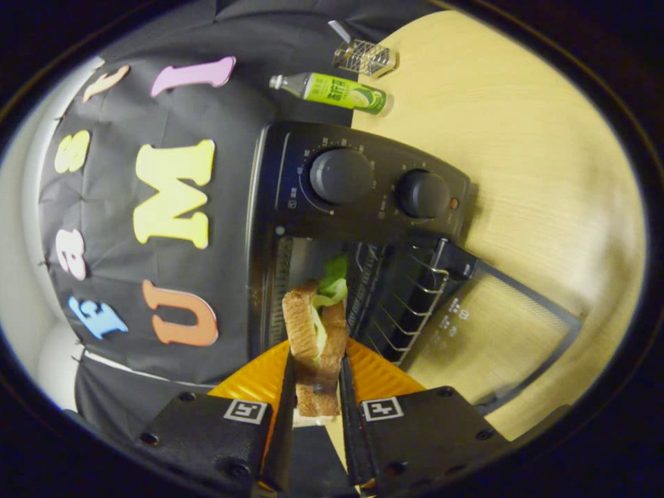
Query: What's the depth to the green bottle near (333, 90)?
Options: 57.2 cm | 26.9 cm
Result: 26.9 cm
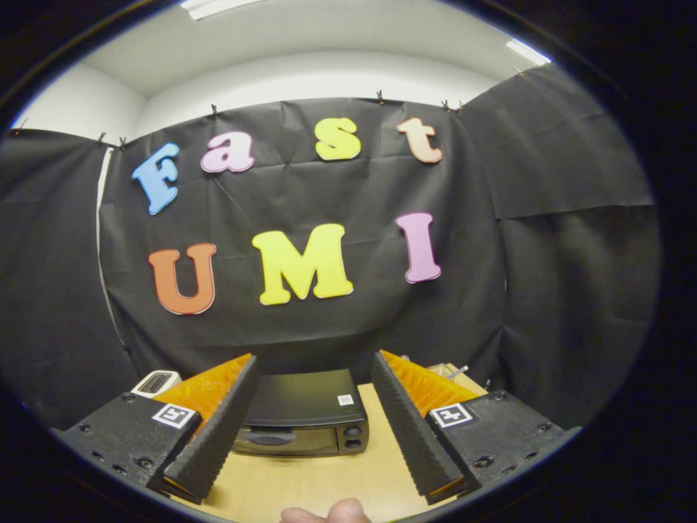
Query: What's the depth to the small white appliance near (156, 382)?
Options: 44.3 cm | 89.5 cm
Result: 44.3 cm
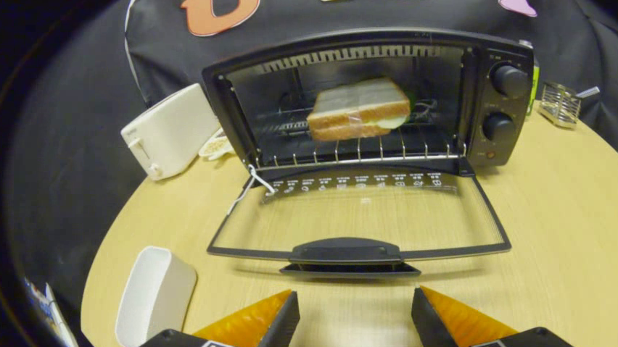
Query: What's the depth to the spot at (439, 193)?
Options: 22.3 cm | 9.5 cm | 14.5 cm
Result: 22.3 cm
